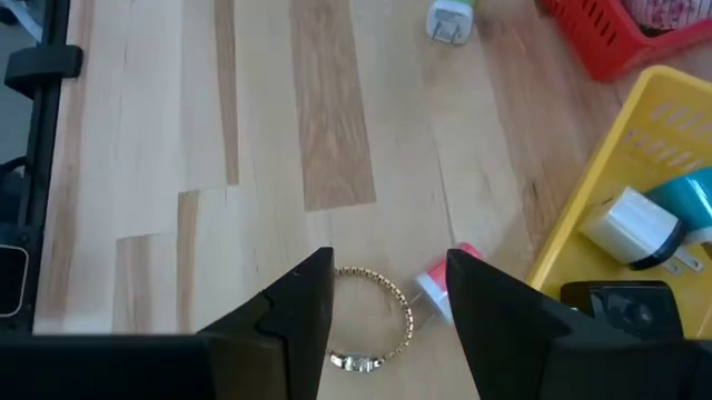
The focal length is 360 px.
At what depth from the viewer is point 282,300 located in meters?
0.071

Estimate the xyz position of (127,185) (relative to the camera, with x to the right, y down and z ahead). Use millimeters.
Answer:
(-161, -13, 252)

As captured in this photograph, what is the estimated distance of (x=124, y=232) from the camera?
24.3 cm

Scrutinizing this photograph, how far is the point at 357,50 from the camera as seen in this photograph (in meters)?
0.261

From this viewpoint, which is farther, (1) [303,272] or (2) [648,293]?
(2) [648,293]

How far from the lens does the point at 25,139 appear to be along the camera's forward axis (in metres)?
0.273

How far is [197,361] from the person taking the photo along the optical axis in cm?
3.6

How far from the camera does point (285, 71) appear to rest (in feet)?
0.862

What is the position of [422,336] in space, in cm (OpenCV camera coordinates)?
(3.7, 7.6, 20.7)

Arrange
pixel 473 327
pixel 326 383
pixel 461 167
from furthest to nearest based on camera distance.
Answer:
pixel 461 167 > pixel 326 383 > pixel 473 327

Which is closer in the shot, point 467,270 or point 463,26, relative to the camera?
point 467,270

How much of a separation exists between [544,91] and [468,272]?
19.9 cm

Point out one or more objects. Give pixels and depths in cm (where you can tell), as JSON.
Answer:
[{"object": "yellow tray", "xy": [623, 145]}, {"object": "pink charger", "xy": [437, 270], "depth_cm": 19.0}, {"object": "gold watch band", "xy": [373, 322]}]

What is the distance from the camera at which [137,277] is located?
0.767 feet

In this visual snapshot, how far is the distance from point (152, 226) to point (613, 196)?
291 millimetres

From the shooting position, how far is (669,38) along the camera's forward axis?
0.177 meters

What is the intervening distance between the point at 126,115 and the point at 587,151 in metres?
0.321

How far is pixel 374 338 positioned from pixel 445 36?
203mm
